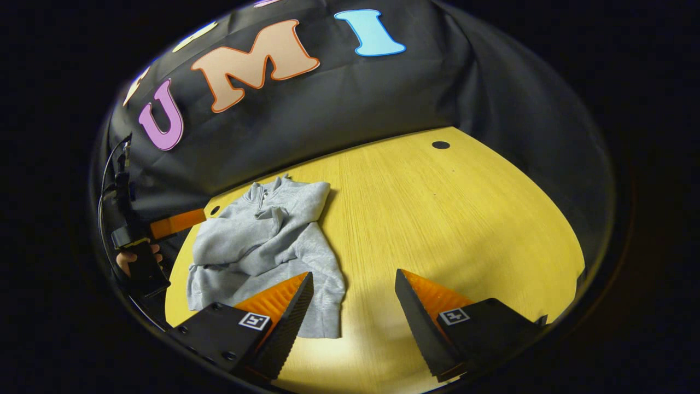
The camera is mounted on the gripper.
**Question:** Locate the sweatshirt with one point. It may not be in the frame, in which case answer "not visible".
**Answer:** x=262, y=241

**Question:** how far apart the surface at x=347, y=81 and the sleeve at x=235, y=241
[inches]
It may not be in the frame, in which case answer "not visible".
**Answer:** Approx. 22.4 inches

